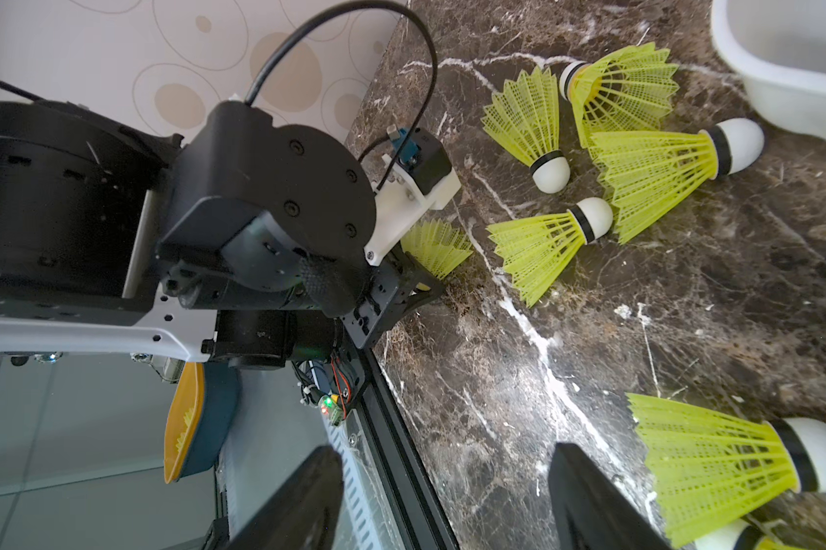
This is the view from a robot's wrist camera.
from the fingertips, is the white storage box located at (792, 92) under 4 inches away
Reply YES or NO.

NO.

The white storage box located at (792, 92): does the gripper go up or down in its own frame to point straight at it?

Up.

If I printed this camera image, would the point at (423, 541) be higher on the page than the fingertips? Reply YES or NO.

NO.

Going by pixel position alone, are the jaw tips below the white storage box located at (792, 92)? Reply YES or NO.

YES.

